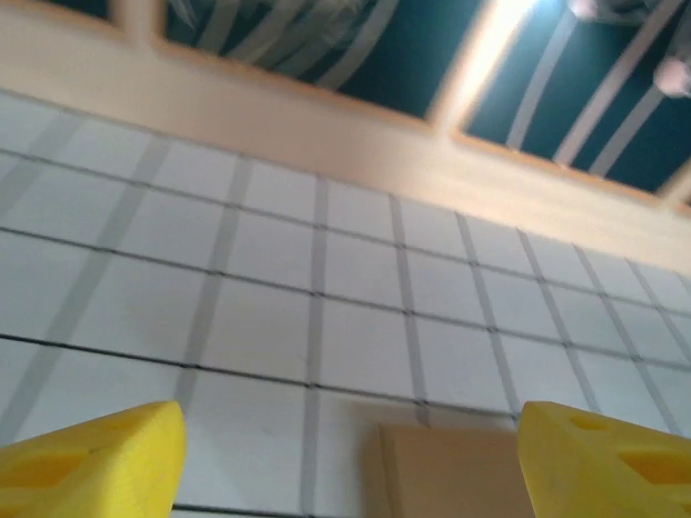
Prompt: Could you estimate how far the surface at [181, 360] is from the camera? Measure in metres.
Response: ~0.35 meters

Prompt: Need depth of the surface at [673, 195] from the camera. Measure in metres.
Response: ~0.60 meters

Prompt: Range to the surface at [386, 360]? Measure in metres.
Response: ~0.41 meters

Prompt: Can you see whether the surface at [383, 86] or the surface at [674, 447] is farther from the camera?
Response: the surface at [383, 86]

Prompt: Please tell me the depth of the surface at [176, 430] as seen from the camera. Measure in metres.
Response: ~0.09 meters

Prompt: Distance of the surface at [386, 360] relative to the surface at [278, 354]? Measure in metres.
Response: ~0.10 meters

